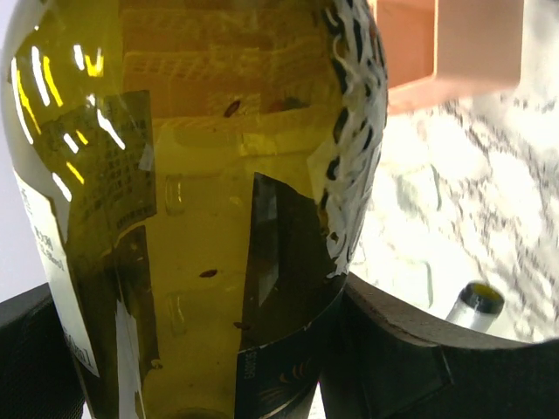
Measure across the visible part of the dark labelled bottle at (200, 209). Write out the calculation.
True size ≈ 6.7 cm
Endpoints: (26, 209), (363, 209)
Apparent size = 363 − 26 = 337 px
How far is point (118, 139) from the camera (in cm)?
6.1
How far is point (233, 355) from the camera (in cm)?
7.2
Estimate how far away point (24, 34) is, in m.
0.062
